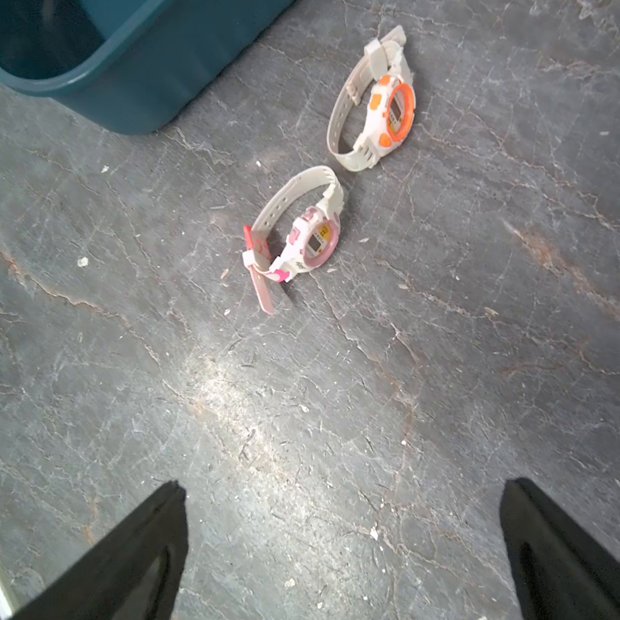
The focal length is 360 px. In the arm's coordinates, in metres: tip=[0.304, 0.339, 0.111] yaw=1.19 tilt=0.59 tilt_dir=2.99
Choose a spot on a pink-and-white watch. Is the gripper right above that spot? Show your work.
Pink-and-white watch: at (312, 239)
Spot straight below the gripper: (370, 428)
Offset right in the picture ≈ -0.030 m
Offset up in the picture ≈ 0.093 m
Picture right, in the arm's axes = (cos(yaw), sin(yaw)) = (cos(1.19), sin(1.19)) = (0.372, 0.928)
Picture up, in the arm's axes = (-sin(yaw), cos(yaw)) = (-0.928, 0.372)
Move = offset right · picture right + offset up · picture up = -0.030 · (0.372, 0.928) + 0.093 · (-0.928, 0.372) = (-0.097, 0.007) m
New position = tip + move = (0.304, 0.339) + (-0.097, 0.007) = (0.207, 0.346) m
Length of the move = √((-0.097)² + 0.007²) = 0.097 m
Lined up (within 0.02 m)? 0.097 ≥ 0.02, so no
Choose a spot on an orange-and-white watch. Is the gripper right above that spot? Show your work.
Orange-and-white watch: at (389, 122)
Spot straight below the gripper: (370, 428)
Offset right in the picture ≈ 0.011 m
Offset up in the picture ≈ 0.149 m
Picture right, in the arm's axes = (cos(yaw), sin(yaw)) = (cos(1.19), sin(1.19)) = (0.372, 0.928)
Picture up, in the arm's axes = (-sin(yaw), cos(yaw)) = (-0.928, 0.372)
Move = offset right · picture right + offset up · picture up = 0.011 · (0.372, 0.928) + 0.149 · (-0.928, 0.372) = (-0.134, 0.066) m
New position = tip + move = (0.304, 0.339) + (-0.134, 0.066) = (0.170, 0.405) m
Length of the move = √((-0.134)² + 0.066²) = 0.149 m
Lined up (within 0.02 m)? 0.149 ≥ 0.02, so no
